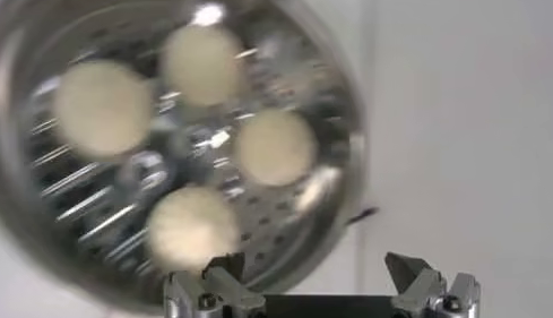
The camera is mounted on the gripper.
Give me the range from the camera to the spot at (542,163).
0.657 metres
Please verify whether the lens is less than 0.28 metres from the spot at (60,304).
No
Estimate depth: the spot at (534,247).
0.616 metres
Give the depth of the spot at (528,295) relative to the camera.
0.593 metres
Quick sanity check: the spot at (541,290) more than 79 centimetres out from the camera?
No
